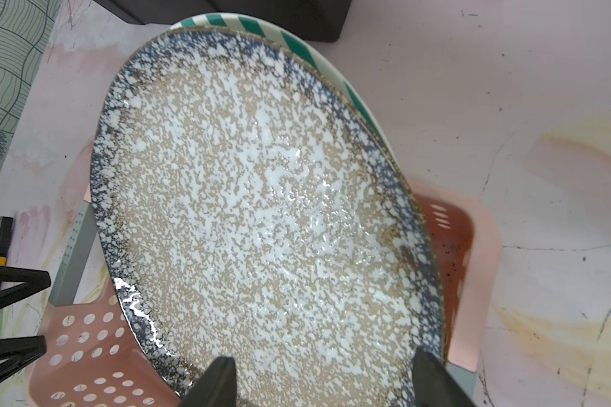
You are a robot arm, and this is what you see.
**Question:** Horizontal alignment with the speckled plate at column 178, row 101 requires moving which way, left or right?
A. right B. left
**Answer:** B

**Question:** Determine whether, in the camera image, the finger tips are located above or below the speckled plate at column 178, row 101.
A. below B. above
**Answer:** A

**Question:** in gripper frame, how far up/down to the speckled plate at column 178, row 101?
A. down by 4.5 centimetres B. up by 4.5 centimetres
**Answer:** B

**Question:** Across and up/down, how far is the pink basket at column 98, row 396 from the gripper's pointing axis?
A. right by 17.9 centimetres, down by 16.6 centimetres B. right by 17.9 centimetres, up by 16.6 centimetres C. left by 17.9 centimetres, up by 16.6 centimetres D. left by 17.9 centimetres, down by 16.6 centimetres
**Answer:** D

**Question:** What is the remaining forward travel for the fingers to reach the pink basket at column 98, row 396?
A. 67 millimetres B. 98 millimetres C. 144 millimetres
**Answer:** B

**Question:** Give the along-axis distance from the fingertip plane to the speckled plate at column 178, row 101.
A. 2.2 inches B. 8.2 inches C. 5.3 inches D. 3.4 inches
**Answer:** C

